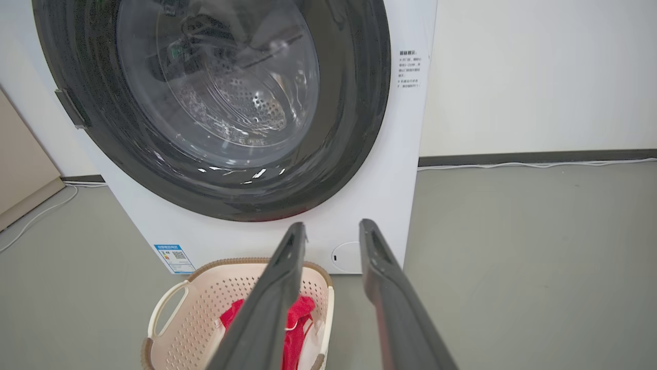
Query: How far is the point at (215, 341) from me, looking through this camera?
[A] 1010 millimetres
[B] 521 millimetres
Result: B
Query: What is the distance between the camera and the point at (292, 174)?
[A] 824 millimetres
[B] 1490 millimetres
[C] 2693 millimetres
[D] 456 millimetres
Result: D
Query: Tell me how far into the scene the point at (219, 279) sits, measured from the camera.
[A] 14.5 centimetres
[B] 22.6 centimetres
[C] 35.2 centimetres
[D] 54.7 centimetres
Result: D
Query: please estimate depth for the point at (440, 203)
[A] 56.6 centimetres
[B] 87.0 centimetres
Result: B
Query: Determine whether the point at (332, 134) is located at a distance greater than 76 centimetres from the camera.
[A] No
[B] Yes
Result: A
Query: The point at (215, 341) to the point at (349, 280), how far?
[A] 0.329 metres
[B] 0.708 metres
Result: A
